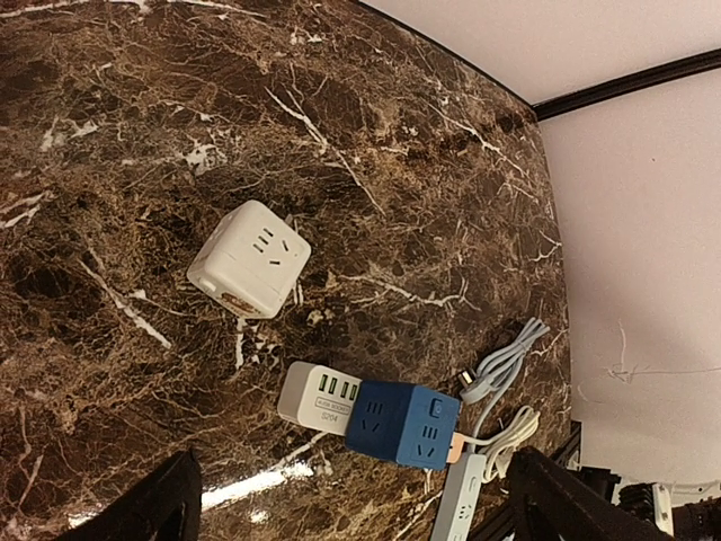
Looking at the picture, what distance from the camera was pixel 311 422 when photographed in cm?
27.3

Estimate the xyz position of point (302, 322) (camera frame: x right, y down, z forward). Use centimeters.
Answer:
(-4.0, 4.2, 31.4)

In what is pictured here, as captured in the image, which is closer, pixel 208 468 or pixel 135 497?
pixel 135 497

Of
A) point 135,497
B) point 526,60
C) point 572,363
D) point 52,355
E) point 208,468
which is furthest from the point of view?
point 572,363

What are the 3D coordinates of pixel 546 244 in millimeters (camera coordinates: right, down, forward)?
(366, -52, 658)

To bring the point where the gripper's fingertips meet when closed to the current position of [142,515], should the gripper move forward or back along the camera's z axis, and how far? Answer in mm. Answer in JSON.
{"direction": "back", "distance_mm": 31}

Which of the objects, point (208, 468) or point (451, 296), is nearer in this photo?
point (208, 468)

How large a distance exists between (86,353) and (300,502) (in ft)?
0.687

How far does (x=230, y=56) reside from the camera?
0.292m

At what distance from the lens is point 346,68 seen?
1.244ft

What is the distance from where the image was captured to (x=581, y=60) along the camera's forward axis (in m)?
0.566

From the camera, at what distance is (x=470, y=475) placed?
0.398 meters

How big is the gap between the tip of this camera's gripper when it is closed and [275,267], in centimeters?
16.5

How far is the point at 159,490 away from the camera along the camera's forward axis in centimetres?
7.0

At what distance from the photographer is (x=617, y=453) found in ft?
2.144

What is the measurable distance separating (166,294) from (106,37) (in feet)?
0.689

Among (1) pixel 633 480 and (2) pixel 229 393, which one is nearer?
(2) pixel 229 393

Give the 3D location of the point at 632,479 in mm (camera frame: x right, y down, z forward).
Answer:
(625, 460, 611)

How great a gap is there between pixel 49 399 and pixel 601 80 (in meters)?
0.983

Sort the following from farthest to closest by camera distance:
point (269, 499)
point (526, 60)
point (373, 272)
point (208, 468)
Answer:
point (526, 60), point (373, 272), point (269, 499), point (208, 468)

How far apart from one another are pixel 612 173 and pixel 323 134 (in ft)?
2.212

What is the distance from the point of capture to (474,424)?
1.425 feet

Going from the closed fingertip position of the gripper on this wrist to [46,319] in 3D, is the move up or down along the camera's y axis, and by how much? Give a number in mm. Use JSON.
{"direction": "up", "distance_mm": 24}

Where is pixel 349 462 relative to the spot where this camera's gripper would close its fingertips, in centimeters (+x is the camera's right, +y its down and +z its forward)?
(-0.3, 12.1, 23.4)

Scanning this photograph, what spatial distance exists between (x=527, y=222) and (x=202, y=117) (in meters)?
0.541

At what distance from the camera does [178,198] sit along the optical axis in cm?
25.8

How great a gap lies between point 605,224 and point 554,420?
16.46 inches
